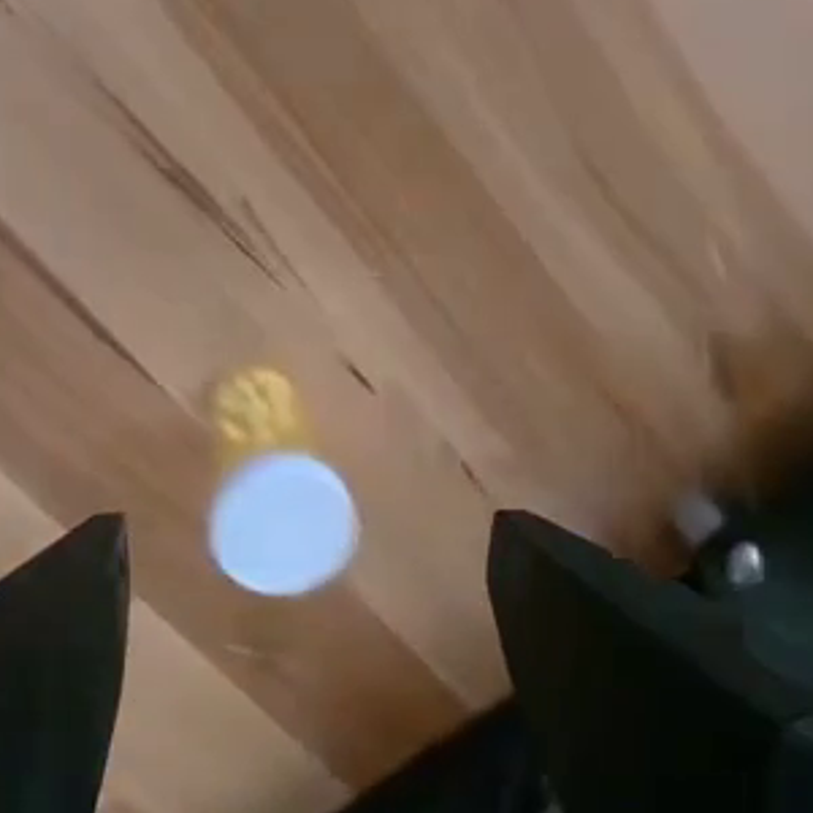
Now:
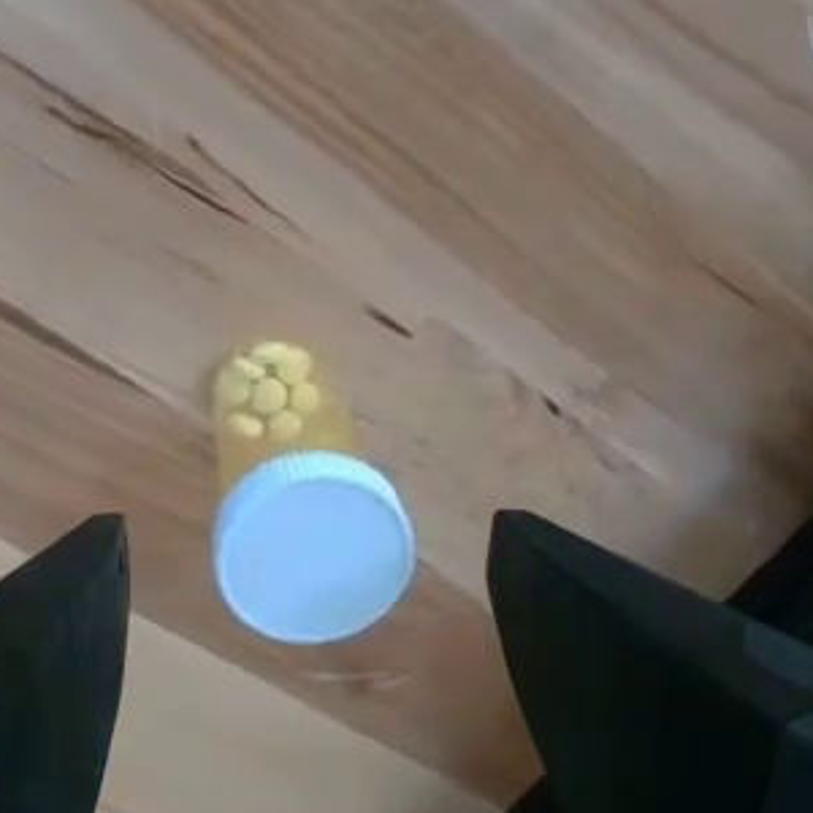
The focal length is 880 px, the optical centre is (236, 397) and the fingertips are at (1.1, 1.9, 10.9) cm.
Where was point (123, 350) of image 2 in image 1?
[151, 350]
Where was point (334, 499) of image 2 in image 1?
[309, 491]
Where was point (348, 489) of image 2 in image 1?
[324, 487]
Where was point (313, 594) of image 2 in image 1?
[276, 556]
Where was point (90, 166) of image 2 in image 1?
[163, 204]
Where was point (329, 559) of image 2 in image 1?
[294, 533]
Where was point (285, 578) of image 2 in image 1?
[261, 540]
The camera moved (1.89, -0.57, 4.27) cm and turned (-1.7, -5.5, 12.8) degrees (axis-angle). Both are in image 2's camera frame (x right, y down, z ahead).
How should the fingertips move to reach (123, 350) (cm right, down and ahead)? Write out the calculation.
Same point in image 1: (151, 350)
Lens distortion: small
Without the rotation = (151, 350) rotated by (1.7, 5.5, -12.8) degrees = (224, 335)
Shift in x = 224 - 123 = 101 px
Pixels from centre = 224 - 236 = -12 px
Depth = (focal length * move right - pixels from centre * move ahead) / shift = (880 * 1.89 - (-12) * 4.27) / 101 = (1663.2 - (-51.24)) / 101 = 1714.44 / 101 = 17.0 cm
Right of the camera = (x - centre x) * depth / focal length = (123 - 236) * 17.0 / 880 = -2.2 cm
Down from the camera = (y - centre y) * depth / focal length = (350 - 397) * 17.0 / 880 = -0.9 cm
Offset = (right, down, depth) - fingertips = (-2.2, -0.9, 17.0) - (1.1, 1.9, 10.9) = (-3.3, -2.8, 6.1) cm
If I closed now, would that point be between the fingertips? no
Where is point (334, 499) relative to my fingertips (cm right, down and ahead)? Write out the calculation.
Same point in image 1: (309, 491)
Lens distortion: small
Without the rotation = (309, 491) rotated by (1.7, 5.5, -12.8) degrees = (410, 438)
Shift in x = 410 - 334 = 76 px
Pixels from centre = 410 - 236 = 174 px
Depth = (focal length * move right - pixels from centre * move ahead) / shift = (880 * 1.89 - 174 * 4.27) / 76 = (1663.2 - 742.98) / 76 = 920.22 / 76 = 12.1 cm
Right of the camera = (x - centre x) * depth / focal length = (334 - 236) * 12.1 / 880 = 1.3 cm
Down from the camera = (y - centre y) * depth / focal length = (499 - 397) * 12.1 / 880 = 1.4 cm
Offset = (right, down, depth) - fingertips = (1.3, 1.4, 12.1) - (1.1, 1.9, 10.9) = (0.2, -0.5, 1.2) cm
If I closed now, would that point be between the fingertips? maybe
